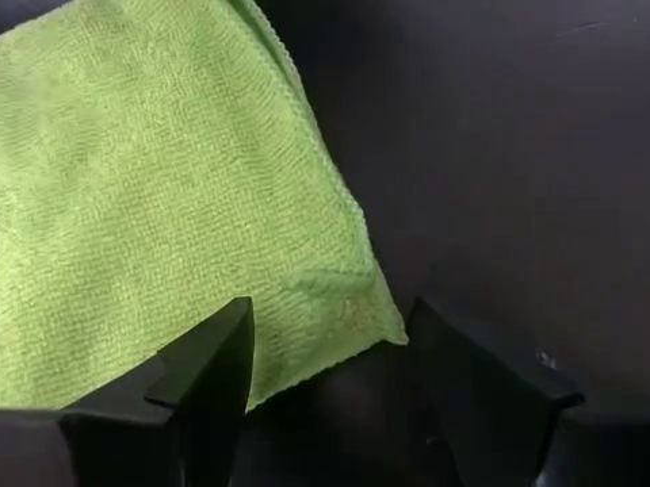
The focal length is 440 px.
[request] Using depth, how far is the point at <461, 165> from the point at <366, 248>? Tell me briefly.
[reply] About 0.038 metres.
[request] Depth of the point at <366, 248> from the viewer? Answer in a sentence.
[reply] The depth is 0.118 metres.
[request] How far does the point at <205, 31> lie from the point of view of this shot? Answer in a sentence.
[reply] I'd say 0.142 metres.
